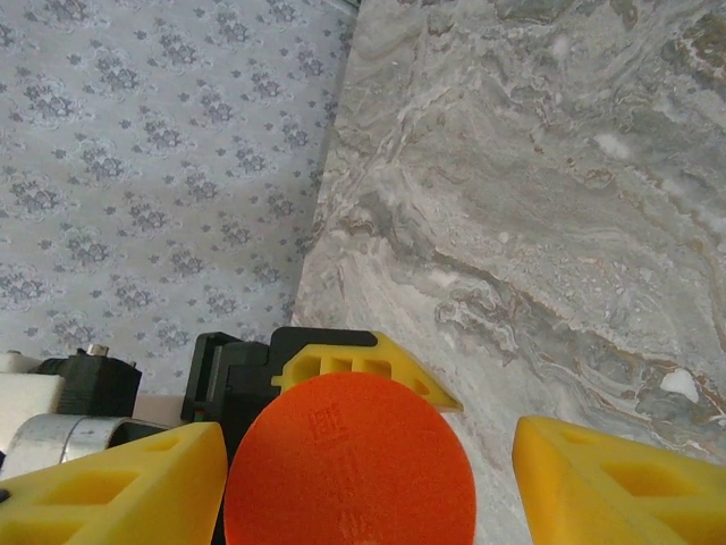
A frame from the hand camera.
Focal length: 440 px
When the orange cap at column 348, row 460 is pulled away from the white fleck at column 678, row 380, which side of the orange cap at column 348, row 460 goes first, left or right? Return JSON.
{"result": "left"}
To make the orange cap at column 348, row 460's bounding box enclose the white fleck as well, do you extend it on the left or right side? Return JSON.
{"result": "right"}
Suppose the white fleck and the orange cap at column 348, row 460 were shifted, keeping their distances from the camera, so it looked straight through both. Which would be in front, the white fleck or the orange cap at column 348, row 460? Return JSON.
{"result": "the orange cap"}
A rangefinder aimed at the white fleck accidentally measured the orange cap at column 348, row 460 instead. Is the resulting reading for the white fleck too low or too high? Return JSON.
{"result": "too low"}
